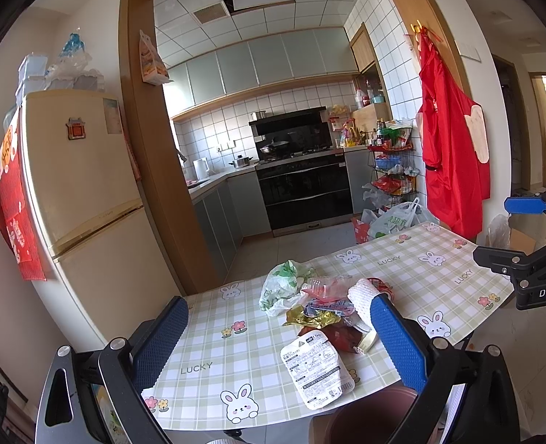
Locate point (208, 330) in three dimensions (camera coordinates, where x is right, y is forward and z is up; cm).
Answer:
(-19.5, 60.2, -32.6)

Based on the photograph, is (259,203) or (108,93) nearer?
(108,93)

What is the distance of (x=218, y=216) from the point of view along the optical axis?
1834 millimetres

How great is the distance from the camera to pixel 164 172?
0.940 meters

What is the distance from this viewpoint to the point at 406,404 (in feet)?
1.126

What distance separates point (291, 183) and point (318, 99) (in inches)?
47.31

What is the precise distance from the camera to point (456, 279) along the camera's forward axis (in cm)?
49.6

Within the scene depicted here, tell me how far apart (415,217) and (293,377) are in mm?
1484

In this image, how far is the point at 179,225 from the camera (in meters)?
1.011

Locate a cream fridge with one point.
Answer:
[81,207]

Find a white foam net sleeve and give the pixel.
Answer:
(363,299)

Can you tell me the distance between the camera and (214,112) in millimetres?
2569

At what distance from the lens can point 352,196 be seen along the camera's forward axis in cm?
223.3

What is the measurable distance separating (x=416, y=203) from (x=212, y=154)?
2.384 metres

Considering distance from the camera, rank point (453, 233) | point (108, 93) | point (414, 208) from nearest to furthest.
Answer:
point (108, 93) < point (453, 233) < point (414, 208)

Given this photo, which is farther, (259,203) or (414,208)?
(259,203)

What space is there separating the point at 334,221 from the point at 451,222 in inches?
57.80

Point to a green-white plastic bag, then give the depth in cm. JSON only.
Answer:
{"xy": [281, 286], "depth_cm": 63.2}

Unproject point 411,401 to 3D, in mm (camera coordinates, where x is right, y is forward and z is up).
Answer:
(338, 331, -434)

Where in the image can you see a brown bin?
[366,423]

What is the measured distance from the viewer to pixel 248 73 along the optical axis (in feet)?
6.875

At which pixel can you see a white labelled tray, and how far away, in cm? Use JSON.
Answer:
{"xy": [315, 366], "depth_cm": 38.2}
